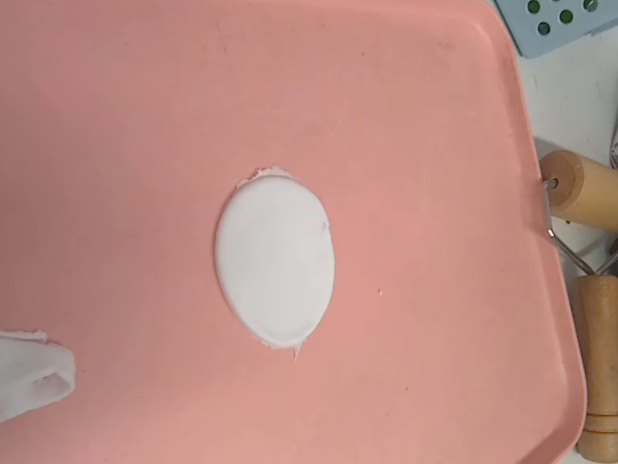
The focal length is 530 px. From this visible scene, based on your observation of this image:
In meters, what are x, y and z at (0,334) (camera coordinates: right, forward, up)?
(-0.096, 0.161, -0.030)

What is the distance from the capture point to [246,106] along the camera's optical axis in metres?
0.24

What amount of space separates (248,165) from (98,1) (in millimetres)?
83

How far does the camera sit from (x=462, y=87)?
1.134 feet

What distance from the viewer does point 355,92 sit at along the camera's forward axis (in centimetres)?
28.5

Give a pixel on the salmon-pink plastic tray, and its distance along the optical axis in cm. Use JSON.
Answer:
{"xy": [83, 28], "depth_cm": 19.7}

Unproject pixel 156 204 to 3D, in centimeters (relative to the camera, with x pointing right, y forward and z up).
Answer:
(-5.9, 20.5, 1.0)

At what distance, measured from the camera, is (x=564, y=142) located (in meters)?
0.42

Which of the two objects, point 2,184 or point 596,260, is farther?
point 596,260

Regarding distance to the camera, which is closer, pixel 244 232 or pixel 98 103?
pixel 98 103

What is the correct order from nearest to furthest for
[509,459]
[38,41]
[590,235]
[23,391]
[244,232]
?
[23,391], [38,41], [244,232], [509,459], [590,235]

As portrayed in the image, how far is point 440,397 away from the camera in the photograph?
0.29 meters

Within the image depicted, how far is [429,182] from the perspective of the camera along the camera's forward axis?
0.31 m

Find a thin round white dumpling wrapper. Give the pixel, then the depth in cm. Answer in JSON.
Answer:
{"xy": [276, 265], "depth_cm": 23.4}

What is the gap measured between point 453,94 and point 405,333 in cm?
14.9

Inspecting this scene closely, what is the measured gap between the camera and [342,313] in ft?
0.84

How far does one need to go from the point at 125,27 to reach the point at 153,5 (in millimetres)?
17

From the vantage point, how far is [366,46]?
29.6 cm

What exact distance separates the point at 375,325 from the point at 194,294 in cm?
10.1
